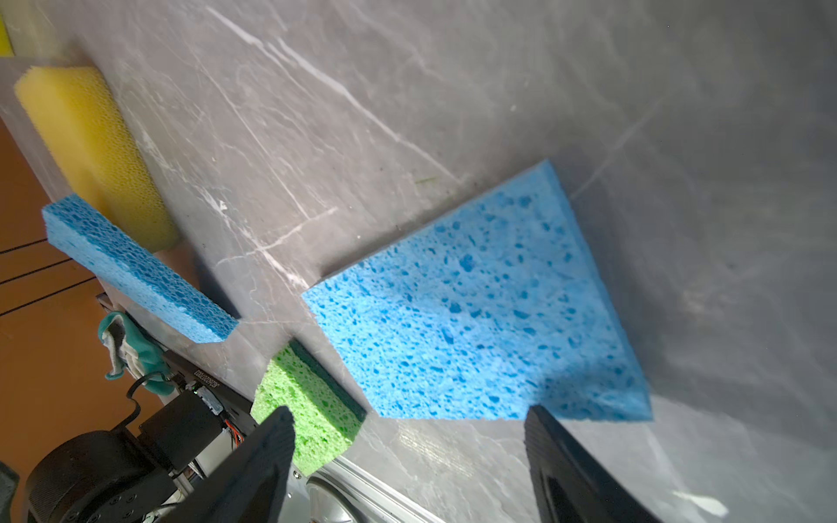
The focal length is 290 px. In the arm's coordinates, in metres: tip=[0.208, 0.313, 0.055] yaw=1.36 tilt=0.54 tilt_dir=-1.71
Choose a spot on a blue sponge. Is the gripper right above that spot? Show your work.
Blue sponge: pixel (469, 324)
Where the gripper would land: (440, 361)
Offset right in the picture: about 0.010 m
Offset up in the picture: about 0.022 m
Picture right, in the arm's axes = (cos(yaw), sin(yaw)) = (cos(1.36), sin(1.36)) = (0.209, 0.978)
Picture up, in the arm's axes = (-sin(yaw), cos(yaw)) = (-0.978, 0.209)
Move = offset right * picture right + offset up * picture up = 0.010 * (0.209, 0.978) + 0.022 * (-0.978, 0.209) = (-0.019, 0.014) m
Goal = tip + move = (0.208, 0.313) + (-0.019, 0.014) = (0.189, 0.327) m
Length of the move = sqrt((-0.019)^2 + 0.014^2) = 0.024 m
Lined up (within 0.02 m)? 0.024 >= 0.02, so no
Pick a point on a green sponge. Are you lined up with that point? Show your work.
Green sponge: pixel (297, 384)
Where the gripper would land: (440, 361)
Offset right in the picture: about -0.089 m
Offset up in the picture: about -0.062 m
Picture right, in the arm's axes = (cos(yaw), sin(yaw)) = (cos(1.36), sin(1.36)) = (0.209, 0.978)
Picture up, in the arm's axes = (-sin(yaw), cos(yaw)) = (-0.978, 0.209)
Move = offset right * picture right + offset up * picture up = -0.089 * (0.209, 0.978) + (-0.062) * (-0.978, 0.209) = (0.042, -0.100) m
Goal = tip + move = (0.208, 0.313) + (0.042, -0.100) = (0.250, 0.213) m
Length of the move = sqrt(0.042^2 + (-0.100)^2) = 0.108 m
Lined up (within 0.02 m)? 0.108 >= 0.02, so no
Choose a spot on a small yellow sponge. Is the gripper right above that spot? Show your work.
Small yellow sponge: pixel (65, 96)
Where the gripper would land: (440, 361)
Offset right in the picture: about -0.236 m
Offset up in the picture: about 0.082 m
Picture right, in the arm's axes = (cos(yaw), sin(yaw)) = (cos(1.36), sin(1.36)) = (0.209, 0.978)
Picture up, in the arm's axes = (-sin(yaw), cos(yaw)) = (-0.978, 0.209)
Move = offset right * picture right + offset up * picture up = -0.236 * (0.209, 0.978) + 0.082 * (-0.978, 0.209) = (-0.130, -0.214) m
Goal = tip + move = (0.208, 0.313) + (-0.130, -0.214) = (0.078, 0.099) m
Length of the move = sqrt((-0.130)^2 + (-0.214)^2) = 0.250 m
Lined up (within 0.02 m)? 0.250 >= 0.02, so no
